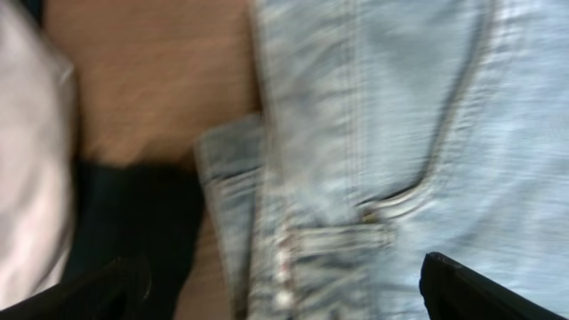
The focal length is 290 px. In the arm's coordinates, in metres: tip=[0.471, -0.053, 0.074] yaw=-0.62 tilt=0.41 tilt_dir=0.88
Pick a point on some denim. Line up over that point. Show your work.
Denim: at (397, 164)
Spot straight below the gripper: (280, 210)
Gap right in the image ≈ 0.071 m
Gap up in the image ≈ 0.029 m
Image right, in the arm's axes = (cos(yaw), sin(yaw)) = (cos(-0.62), sin(-0.62)) = (0.814, -0.581)
Image up, in the arm's axes = (-sin(yaw), cos(yaw)) = (0.581, 0.814)
Move = gap right × image right + gap up × image up = 0.071 × (0.814, -0.581) + 0.029 × (0.581, 0.814) = (0.075, -0.018) m
Goal = tip + move = (0.471, -0.053) + (0.075, -0.018) = (0.546, -0.071) m
Length of the move = √(0.075² + (-0.018)²) = 0.077 m
Lined up before moving (within 0.02 m)? 0.077 ≥ 0.02, so no
